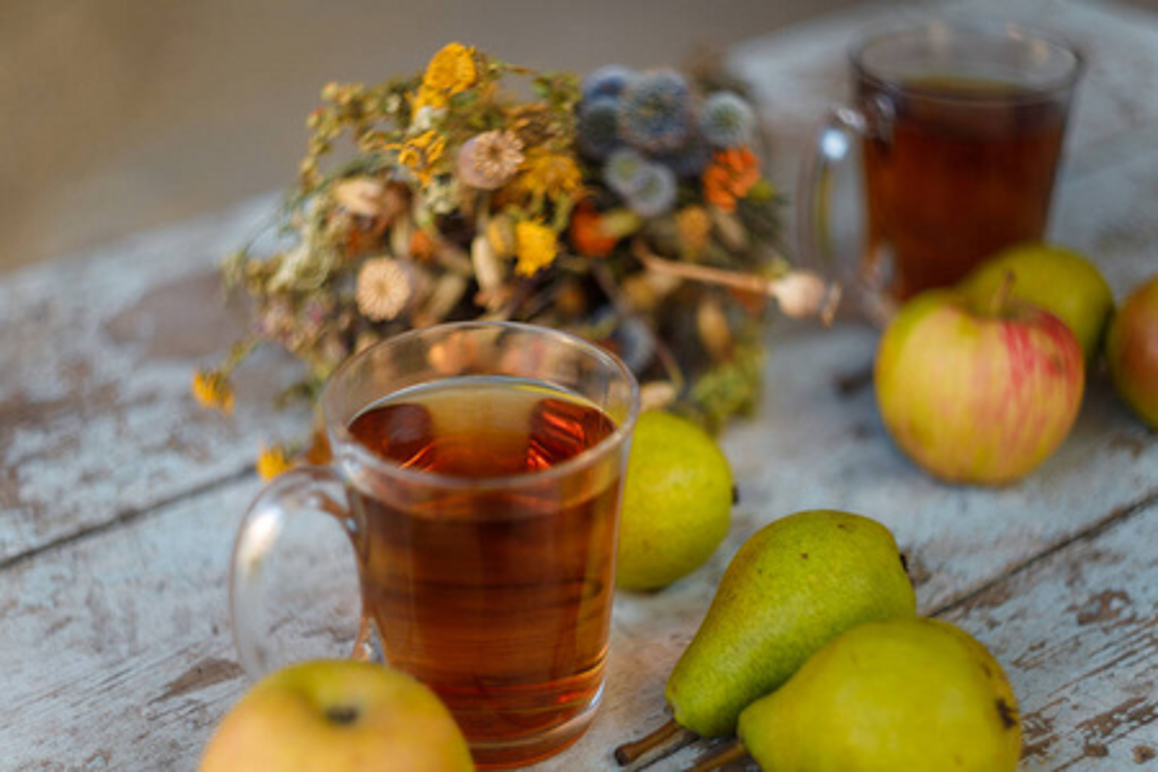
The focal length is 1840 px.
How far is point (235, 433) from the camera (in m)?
0.669
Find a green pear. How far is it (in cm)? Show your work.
Pixel: (786, 611)
Opposite edges: (672, 708), (883, 526)
Apparent size = √((883 − 672)² + (708 − 526)²) = 279 px
True size ≈ 7.9 cm
Depth = focal length × true size ÷ apparent size = 1840 × 7.9 ÷ 279 = 52.1 cm
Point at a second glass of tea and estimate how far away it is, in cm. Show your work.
Pixel: (940, 155)
Opposite edges: (840, 279), (1038, 32)
Apparent size = √((1038 − 840)² + (279 − 32)²) = 317 px
True size ≈ 12.1 cm
Depth = focal length × true size ÷ apparent size = 1840 × 12.1 ÷ 317 = 70.2 cm
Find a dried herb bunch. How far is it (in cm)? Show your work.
Pixel: (528, 225)
Opposite edges: (240, 250), (775, 230)
Apparent size = √((775 − 240)² + (250 − 230)²) = 535 px
True size ≈ 18.8 cm
Depth = focal length × true size ÷ apparent size = 1840 × 18.8 ÷ 535 = 64.7 cm
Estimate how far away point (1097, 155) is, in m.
0.853
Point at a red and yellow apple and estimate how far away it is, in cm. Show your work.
Pixel: (976, 387)
Opposite edges: (876, 364), (1079, 405)
Apparent size = √((1079 − 876)² + (405 − 364)²) = 207 px
True size ≈ 7.0 cm
Depth = focal length × true size ÷ apparent size = 1840 × 7.0 ÷ 207 = 62.2 cm
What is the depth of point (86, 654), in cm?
56.7
